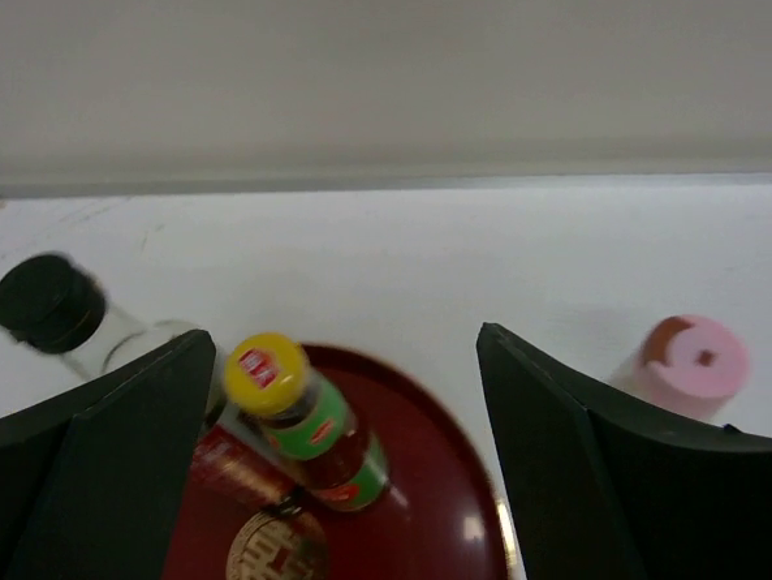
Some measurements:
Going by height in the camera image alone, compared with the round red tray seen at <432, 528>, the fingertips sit higher.
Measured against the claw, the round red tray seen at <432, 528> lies right.
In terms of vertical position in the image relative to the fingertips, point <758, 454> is further down.
